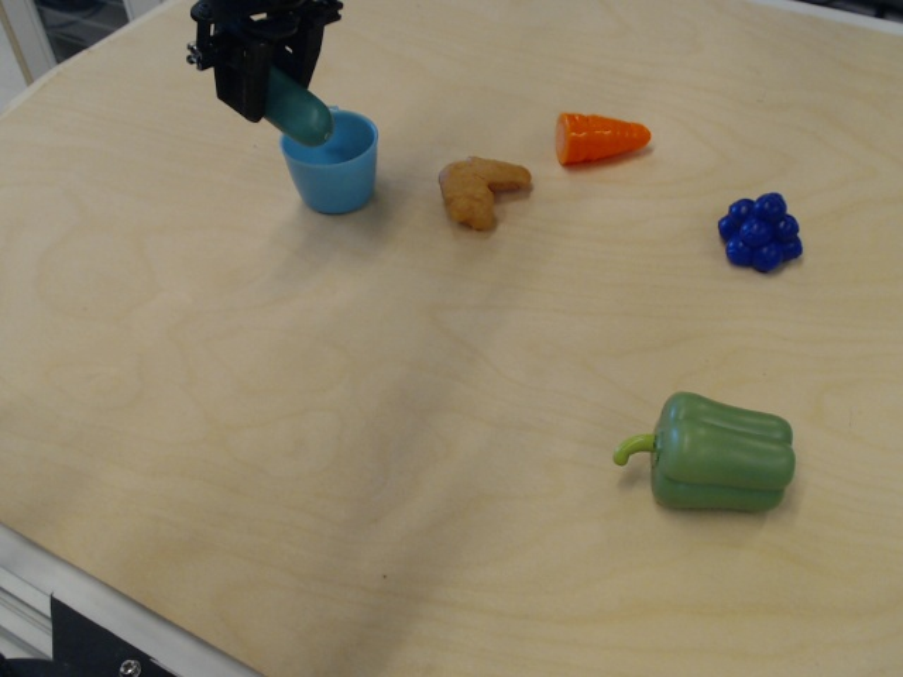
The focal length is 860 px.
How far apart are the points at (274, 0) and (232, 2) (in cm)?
2.0
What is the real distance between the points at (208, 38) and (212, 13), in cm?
1.3
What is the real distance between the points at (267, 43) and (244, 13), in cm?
2.3
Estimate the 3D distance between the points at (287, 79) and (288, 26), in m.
0.036
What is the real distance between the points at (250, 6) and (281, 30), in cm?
3.3
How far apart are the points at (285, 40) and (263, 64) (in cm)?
2.8
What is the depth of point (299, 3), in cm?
42.1
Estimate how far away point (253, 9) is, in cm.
40.5
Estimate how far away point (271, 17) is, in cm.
43.8
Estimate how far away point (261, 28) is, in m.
0.429
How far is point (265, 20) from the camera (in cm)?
43.5
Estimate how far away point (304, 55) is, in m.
0.454
